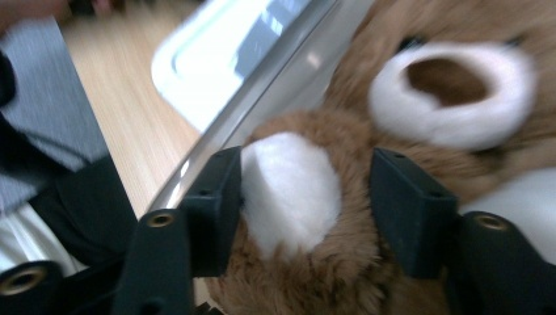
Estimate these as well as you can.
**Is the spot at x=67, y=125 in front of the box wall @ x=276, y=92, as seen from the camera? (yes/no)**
no

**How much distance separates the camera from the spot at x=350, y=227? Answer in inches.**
3.9

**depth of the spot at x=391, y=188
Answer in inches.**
3.3

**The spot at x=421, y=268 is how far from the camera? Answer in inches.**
2.9

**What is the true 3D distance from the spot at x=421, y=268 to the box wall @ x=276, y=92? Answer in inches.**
8.2

